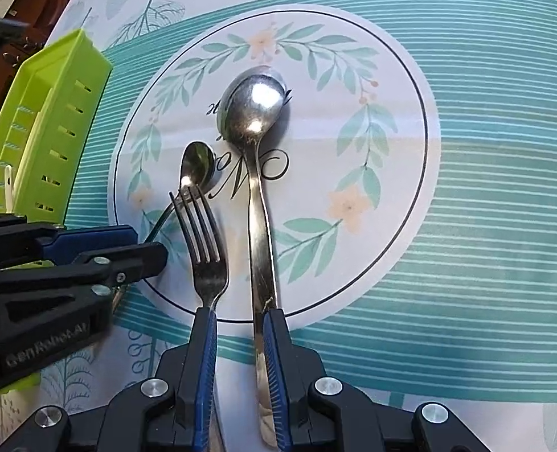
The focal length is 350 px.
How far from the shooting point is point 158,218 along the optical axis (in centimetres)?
19.5

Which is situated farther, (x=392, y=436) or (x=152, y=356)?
(x=152, y=356)

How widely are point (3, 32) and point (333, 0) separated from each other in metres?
0.192

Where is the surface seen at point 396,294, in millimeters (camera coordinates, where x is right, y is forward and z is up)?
(50, 140, -28)

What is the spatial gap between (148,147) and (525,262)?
8.63 inches

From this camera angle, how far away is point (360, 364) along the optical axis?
138 millimetres

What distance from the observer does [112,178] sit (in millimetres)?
219

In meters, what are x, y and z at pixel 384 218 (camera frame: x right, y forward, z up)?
(0.047, 0.149, 0.003)

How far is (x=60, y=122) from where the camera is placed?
0.215 meters

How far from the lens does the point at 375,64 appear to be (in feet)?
0.552

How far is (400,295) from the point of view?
139mm

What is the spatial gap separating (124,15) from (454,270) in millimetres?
350

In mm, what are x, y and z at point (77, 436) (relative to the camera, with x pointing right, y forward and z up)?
(-43, 58, -47)

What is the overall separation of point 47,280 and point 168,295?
0.082m

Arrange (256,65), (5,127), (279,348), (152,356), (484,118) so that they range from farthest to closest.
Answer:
1. (5,127)
2. (256,65)
3. (152,356)
4. (484,118)
5. (279,348)

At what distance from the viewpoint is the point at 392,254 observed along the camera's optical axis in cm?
14.5

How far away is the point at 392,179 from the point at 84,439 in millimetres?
149

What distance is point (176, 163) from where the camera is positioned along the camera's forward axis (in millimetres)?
200

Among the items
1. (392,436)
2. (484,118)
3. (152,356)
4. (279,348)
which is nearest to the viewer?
(392,436)

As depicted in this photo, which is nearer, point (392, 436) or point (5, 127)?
point (392, 436)

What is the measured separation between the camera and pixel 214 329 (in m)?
0.107

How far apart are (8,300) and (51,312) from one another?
0.015m
